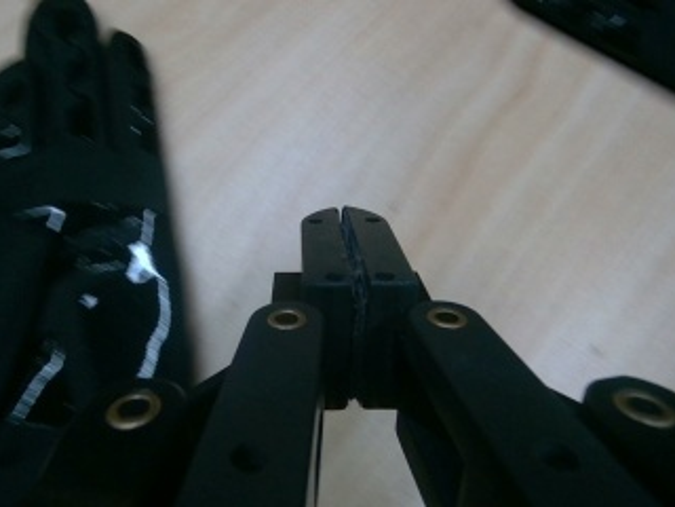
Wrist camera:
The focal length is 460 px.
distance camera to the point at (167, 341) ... 13.4 centimeters
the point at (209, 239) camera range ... 15.5 centimeters
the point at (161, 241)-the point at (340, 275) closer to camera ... the point at (340, 275)
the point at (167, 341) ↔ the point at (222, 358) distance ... 1.8 centimeters
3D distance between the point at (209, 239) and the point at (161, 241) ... 1.6 centimeters
